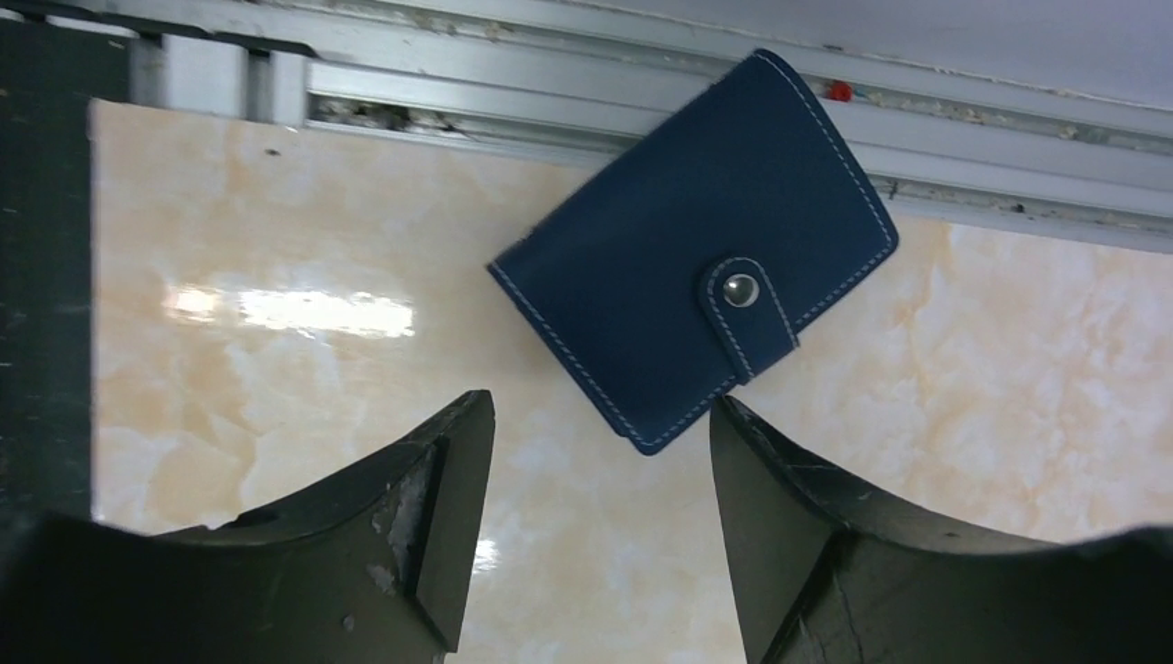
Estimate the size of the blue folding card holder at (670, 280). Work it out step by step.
Physical span ≈ 10.4 cm
Edges: (563, 364), (845, 145)
Apparent span = √((845 − 563)² + (364 − 145)²) = 357 px
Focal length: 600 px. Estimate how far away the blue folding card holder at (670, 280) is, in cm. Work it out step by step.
Depth = focal length × physical span / apparent span = 600 × 10.4 / 357 = 17.5 cm
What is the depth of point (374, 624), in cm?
7.5
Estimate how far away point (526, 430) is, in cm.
19.4
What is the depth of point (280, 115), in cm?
17.8
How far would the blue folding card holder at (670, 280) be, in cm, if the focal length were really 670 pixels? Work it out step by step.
Depth = focal length × physical span / apparent span = 670 × 10.4 / 357 = 19.5 cm
